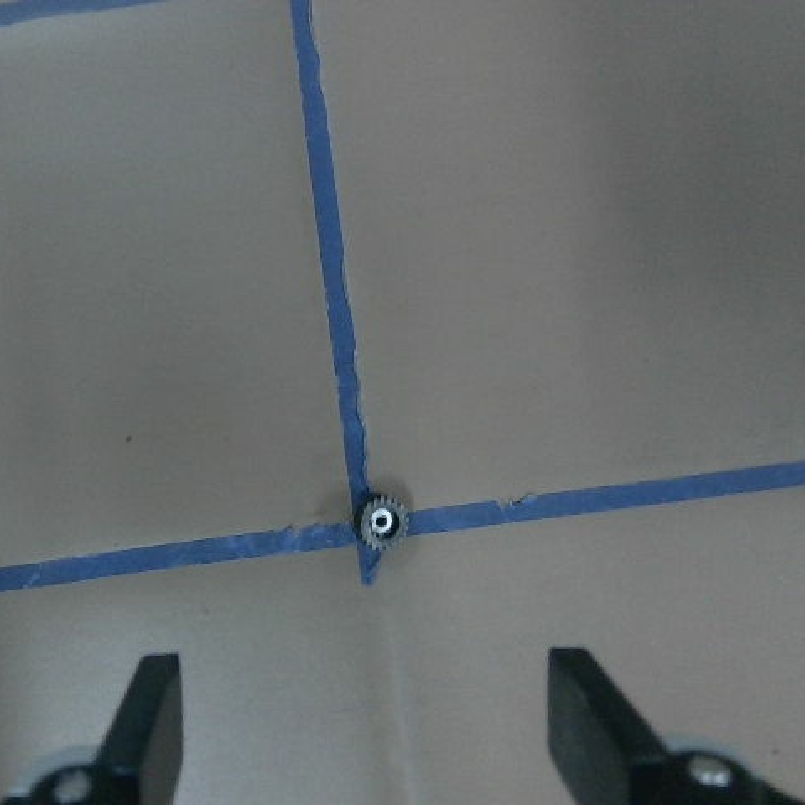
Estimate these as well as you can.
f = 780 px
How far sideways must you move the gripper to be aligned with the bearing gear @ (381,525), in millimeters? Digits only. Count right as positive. 20
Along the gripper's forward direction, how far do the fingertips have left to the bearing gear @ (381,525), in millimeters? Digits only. 159
